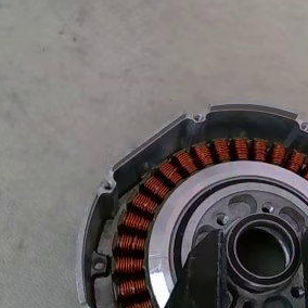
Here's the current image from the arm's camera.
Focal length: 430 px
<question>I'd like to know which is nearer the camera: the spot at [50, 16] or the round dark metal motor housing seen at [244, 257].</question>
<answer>The round dark metal motor housing seen at [244, 257].</answer>
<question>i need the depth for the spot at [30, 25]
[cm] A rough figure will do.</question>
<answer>Approx. 17 centimetres.</answer>
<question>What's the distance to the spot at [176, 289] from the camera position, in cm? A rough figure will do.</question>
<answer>Approx. 7 centimetres.</answer>
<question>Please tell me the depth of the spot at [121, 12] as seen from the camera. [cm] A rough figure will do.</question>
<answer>Approx. 18 centimetres.</answer>
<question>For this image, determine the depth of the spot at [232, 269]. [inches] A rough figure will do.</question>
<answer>Approx. 4 inches.</answer>
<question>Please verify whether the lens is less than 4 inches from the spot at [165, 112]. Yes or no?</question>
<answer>No.</answer>
